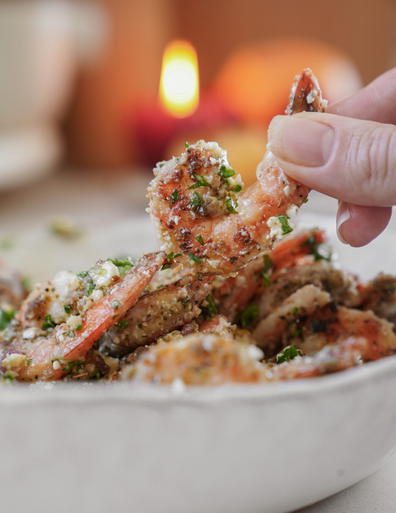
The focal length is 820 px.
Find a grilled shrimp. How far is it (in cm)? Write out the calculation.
Pixel: (220, 205)
Edges: (167, 252), (322, 107)
Size in pixels = sqrt((322 - 167)**2 + (252 - 107)**2) = 212 px
Real size ~ 4.9 cm
Depth = focal length * real size / size in pixels = 820 * 4.9 / 212 = 19.0 cm
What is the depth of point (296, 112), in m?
0.196
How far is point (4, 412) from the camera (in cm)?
14.7
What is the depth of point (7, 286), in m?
0.278
